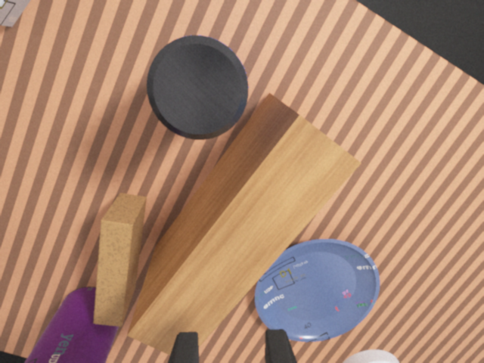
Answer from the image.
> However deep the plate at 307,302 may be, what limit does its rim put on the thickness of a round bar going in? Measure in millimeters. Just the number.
135
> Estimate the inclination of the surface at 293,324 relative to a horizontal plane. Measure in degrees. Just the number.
25
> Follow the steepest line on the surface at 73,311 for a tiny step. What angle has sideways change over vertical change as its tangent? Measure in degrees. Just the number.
0
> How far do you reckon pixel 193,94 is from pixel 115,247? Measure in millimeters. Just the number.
173
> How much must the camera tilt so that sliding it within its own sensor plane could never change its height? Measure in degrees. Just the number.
21
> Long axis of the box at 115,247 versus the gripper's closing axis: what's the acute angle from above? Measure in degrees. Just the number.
78
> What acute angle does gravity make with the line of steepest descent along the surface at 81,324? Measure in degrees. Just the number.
0
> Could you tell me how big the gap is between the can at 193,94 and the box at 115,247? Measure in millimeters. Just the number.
106
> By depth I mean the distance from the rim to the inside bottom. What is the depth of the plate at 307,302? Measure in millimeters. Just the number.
11
